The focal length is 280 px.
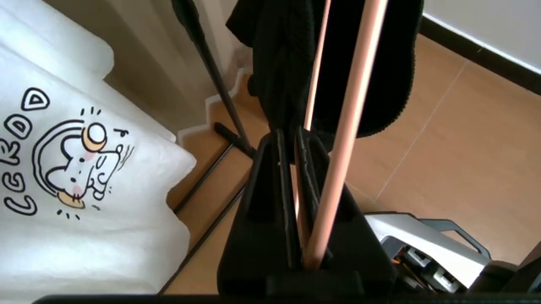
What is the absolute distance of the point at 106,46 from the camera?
0.523m

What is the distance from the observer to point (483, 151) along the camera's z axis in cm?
115.8

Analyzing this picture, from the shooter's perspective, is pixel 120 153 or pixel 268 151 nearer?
pixel 268 151

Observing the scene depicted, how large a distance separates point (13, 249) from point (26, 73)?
0.727ft

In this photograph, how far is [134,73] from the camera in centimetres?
77.3

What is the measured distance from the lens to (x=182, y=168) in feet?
2.685

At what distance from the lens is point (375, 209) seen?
1.120m

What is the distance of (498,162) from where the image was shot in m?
1.139

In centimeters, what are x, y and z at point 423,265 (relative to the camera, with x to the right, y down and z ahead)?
(48.8, 35.7, 86.6)

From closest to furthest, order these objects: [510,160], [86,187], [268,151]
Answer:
[268,151]
[86,187]
[510,160]

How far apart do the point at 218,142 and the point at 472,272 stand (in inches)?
39.43

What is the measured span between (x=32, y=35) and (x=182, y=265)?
3.034 ft

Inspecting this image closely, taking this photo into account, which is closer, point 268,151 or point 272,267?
point 272,267

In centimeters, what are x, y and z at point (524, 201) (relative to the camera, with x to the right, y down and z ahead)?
(101.3, 19.4, 108.9)

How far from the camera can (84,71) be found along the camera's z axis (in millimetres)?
494

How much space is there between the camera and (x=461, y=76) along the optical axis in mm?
1268

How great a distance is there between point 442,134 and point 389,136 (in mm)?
228

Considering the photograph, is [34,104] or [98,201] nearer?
[34,104]

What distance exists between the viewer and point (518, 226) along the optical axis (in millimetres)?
1063

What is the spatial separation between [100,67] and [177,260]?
1.522 feet

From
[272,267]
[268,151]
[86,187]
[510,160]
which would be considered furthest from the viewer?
[510,160]

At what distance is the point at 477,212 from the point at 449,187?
0.136 m

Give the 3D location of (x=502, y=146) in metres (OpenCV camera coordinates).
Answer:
(0.985, -0.027, 1.157)
